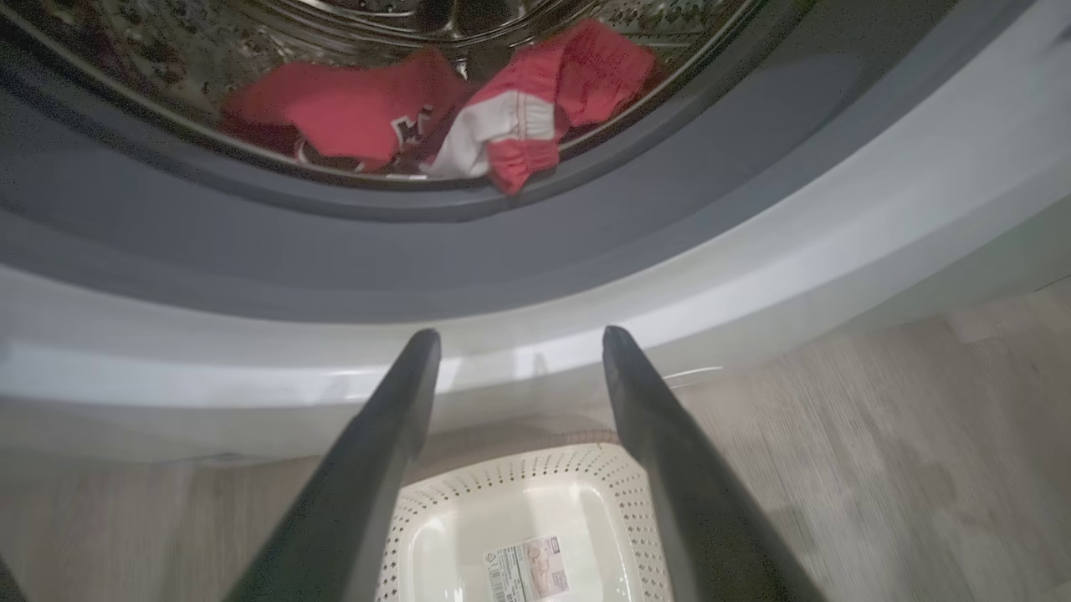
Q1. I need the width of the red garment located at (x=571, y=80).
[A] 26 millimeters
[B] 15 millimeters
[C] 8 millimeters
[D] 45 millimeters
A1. [D] 45 millimeters

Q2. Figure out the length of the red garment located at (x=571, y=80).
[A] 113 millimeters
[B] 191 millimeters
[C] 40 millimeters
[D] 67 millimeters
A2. [A] 113 millimeters

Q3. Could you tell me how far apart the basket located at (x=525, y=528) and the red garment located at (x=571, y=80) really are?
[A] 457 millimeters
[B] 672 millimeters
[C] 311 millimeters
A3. [A] 457 millimeters

